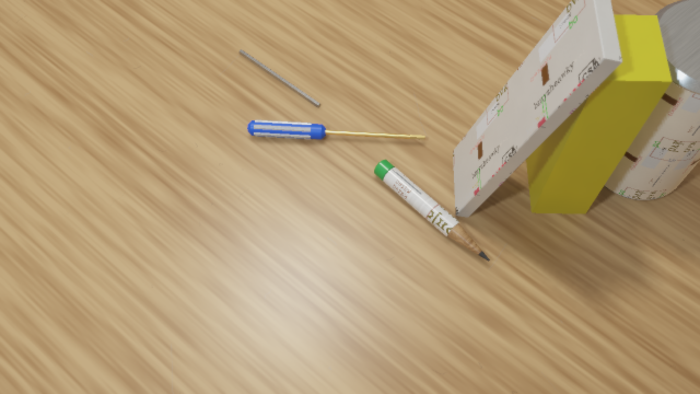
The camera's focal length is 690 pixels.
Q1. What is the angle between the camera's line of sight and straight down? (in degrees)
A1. roughly 27°

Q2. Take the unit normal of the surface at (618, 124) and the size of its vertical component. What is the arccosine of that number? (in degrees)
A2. roughly 90°

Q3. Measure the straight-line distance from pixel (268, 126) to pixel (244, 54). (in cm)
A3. roughly 7.3 centimetres

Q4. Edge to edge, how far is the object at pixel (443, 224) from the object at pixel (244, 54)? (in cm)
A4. roughly 6.6 centimetres

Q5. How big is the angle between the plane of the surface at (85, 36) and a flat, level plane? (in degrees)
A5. roughly 0°

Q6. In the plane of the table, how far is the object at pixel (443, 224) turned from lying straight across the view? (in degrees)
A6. roughly 46°

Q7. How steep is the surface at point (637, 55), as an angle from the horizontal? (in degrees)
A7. roughly 0°

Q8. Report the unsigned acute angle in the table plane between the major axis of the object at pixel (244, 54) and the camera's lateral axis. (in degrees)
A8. roughly 40°

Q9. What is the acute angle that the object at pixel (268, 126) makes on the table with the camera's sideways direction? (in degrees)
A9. roughly 4°

